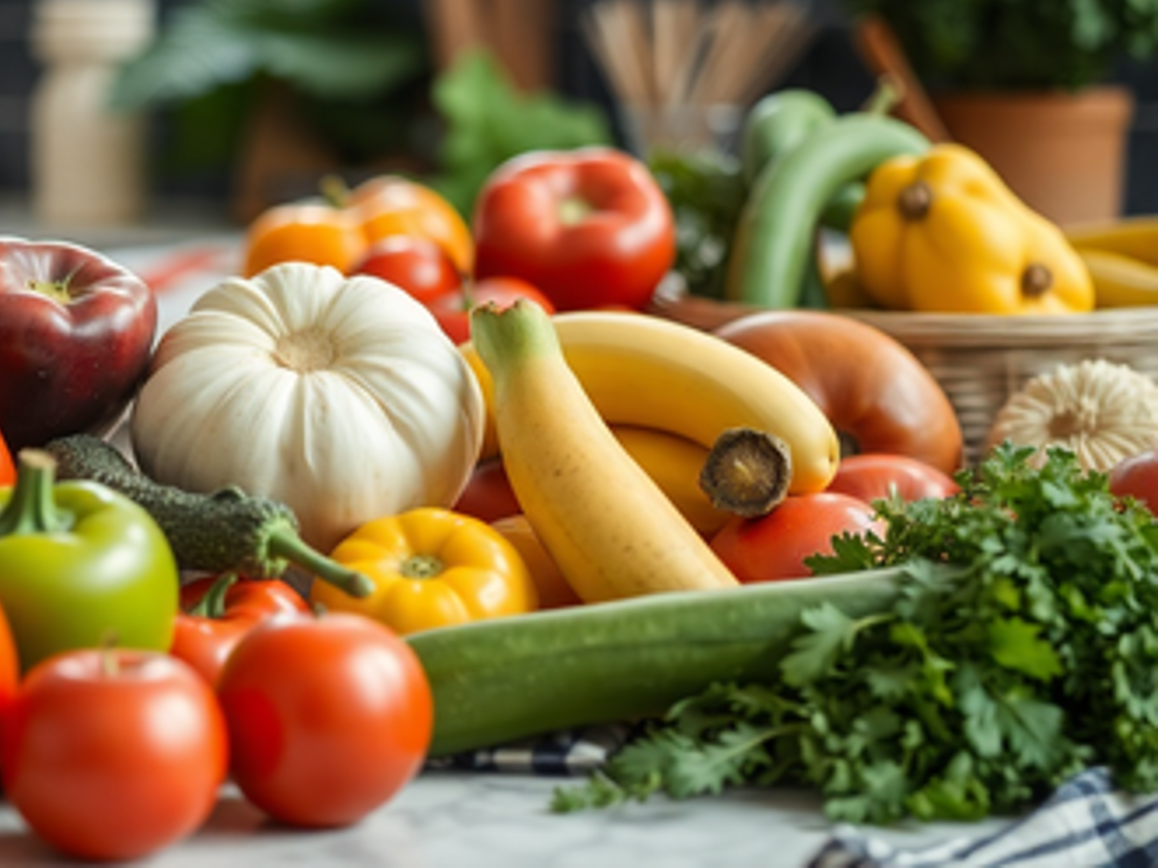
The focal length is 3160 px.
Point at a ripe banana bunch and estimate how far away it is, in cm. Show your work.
Pixel: (690, 404)
Endpoints: (558, 334), (830, 474)
Span in pixels = sqrt((830 - 558)^2 + (474 - 334)^2) = 306 px
Physical span ≈ 11.2 cm
Depth = focal length * physical span / span in pixels = 3160 * 11.2 / 306 = 115.7 cm
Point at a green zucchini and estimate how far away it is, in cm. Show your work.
Pixel: (620, 656)
Endpoints: (435, 698), (897, 593)
Span in pixels = sqrt((897 - 435)^2 + (698 - 593)^2) = 474 px
Physical span ≈ 14.7 cm
Depth = focal length * physical span / span in pixels = 3160 * 14.7 / 474 = 98.0 cm
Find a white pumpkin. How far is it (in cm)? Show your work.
Pixel: (313, 400)
Endpoints: (148, 379), (484, 421)
Span in pixels = sqrt((484 - 148)^2 + (421 - 379)^2) = 339 px
Physical span ≈ 11.9 cm
Depth = focal length * physical span / span in pixels = 3160 * 11.9 / 339 = 110.9 cm
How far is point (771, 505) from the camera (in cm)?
106.8
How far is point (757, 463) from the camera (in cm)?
107.1
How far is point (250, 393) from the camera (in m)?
1.103
